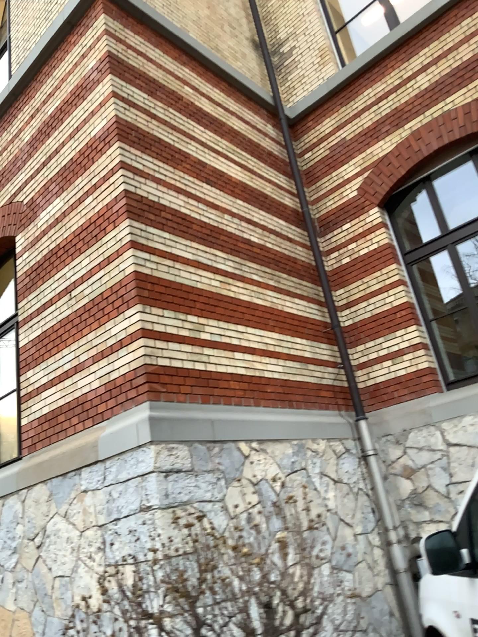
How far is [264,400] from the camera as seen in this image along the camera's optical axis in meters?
4.76

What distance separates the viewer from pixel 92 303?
14.8 feet

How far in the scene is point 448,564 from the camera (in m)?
2.61

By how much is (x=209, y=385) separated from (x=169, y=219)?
151 cm

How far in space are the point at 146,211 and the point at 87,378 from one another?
1494mm

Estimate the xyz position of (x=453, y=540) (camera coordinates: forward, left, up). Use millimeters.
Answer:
(2678, -1093, -1159)

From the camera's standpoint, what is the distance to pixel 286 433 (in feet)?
15.2

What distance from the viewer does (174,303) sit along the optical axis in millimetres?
4438

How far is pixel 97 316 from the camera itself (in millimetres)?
4441

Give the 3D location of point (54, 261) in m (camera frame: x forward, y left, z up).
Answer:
(4.93, 1.71, 0.47)

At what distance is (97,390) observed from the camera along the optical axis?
4.29m

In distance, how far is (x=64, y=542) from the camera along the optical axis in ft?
12.9

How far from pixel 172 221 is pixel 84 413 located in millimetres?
1803

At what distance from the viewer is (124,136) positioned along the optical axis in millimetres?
4848

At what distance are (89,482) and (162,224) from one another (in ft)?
7.14

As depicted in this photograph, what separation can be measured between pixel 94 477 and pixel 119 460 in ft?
0.91

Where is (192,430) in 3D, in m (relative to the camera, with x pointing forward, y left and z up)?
(3.94, 0.34, -0.89)
